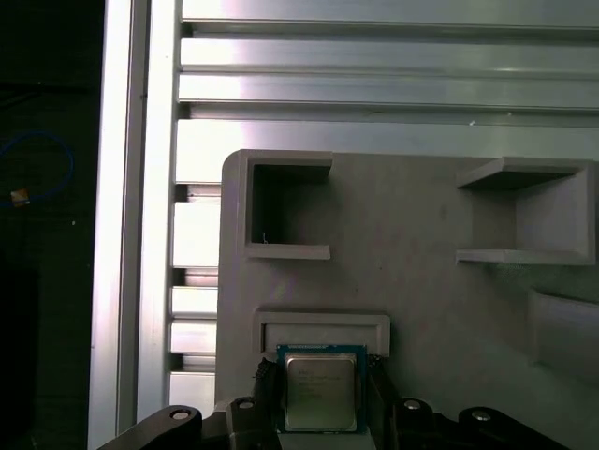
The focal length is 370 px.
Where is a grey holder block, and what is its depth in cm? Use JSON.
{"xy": [533, 203], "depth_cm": 15.5}
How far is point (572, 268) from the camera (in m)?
0.168
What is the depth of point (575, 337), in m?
0.142
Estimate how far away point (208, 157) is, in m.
0.177
